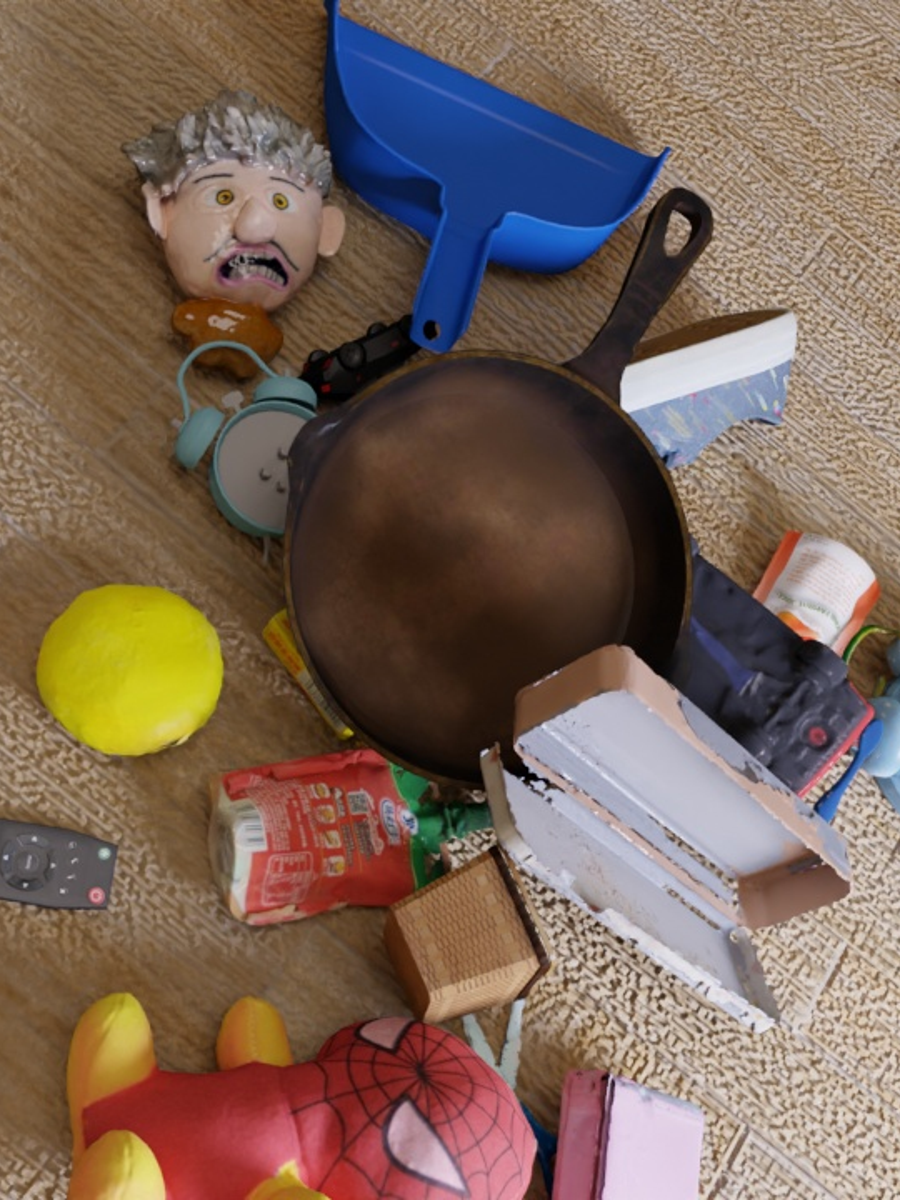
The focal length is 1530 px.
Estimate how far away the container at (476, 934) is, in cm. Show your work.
Endpoints: (444, 873), (501, 1006)
Physical span ~ 7.0 cm
Apparent span = sqrt((501 - 444)**2 + (1006 - 873)**2) = 145 px
Depth = focal length * physical span / apparent span = 1530 * 7.0 / 145 = 73.9 cm
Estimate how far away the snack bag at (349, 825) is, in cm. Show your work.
Endpoints: (209, 857), (489, 811)
Physical span ~ 14.6 cm
Apparent span = sqrt((489 - 209)**2 + (857 - 811)**2) = 284 px
Depth = focal length * physical span / apparent span = 1530 * 14.6 / 284 = 78.7 cm
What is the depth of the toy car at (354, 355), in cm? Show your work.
Endpoints: (299, 377), (410, 327)
Physical span ~ 7.1 cm
Apparent span = sqrt((410 - 299)**2 + (377 - 327)**2) = 122 px
Depth = focal length * physical span / apparent span = 1530 * 7.1 / 122 = 89.0 cm
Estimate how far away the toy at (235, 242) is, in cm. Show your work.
Endpoints: (206, 104), (272, 359)
Physical span ~ 15.1 cm
Apparent span = sqrt((272 - 206)**2 + (359 - 104)**2) = 263 px
Depth = focal length * physical span / apparent span = 1530 * 15.1 / 263 = 87.8 cm
